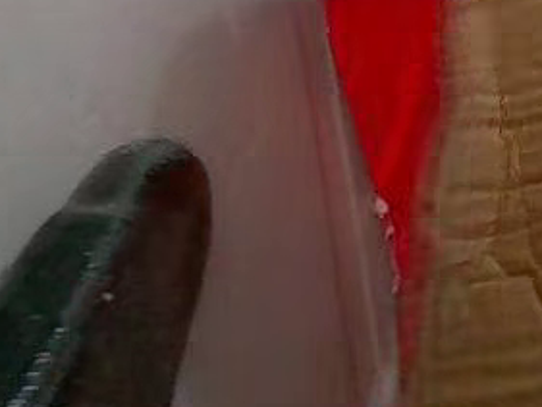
depth from camera for point [288, 257]
(in millimetres) No need to be exact. Digits only.
115

From where this photo was taken, how far away is point [247, 168]? (in millimetres) No need to be exact. Digits only.
119

In three-dimensional space, how far apart are point [269, 141] and point [539, 120]? (in millimetres) No need to be exact. Digits only.
42

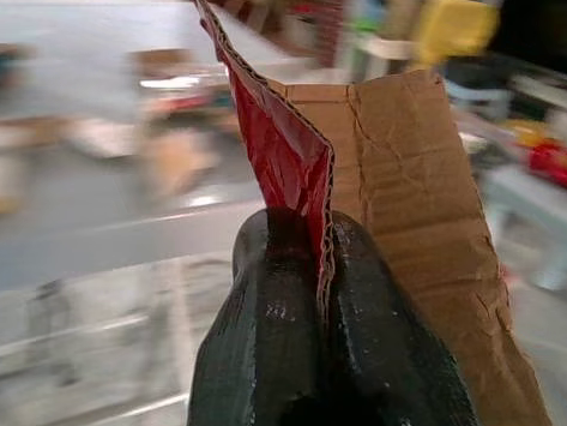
depth from camera for point [470, 288]
(in millimetres) No need to be exact. Digits only.
114

From where this photo was taken, how far away is point [470, 359]? (in millimetres) No need to be exact. Digits only.
104

In three-dimensional space, how far apart are point [353, 328] and point [427, 297]? (in millimetres) No need to be exact. Digits only.
58

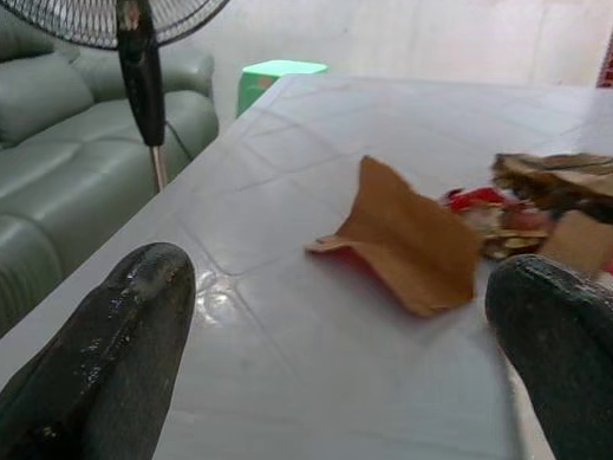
depth from camera for point [136, 11]
(in millimetres) No need to be exact. Digits only.
756

From where this photo was taken, how far away is point [276, 115]? (in millimetres) No need to be exact. Digits only.
624

In three-dimensional space, how far apart are point [276, 115] and point [199, 413]? (in millimetres) No need to be exact. Digits only.
474

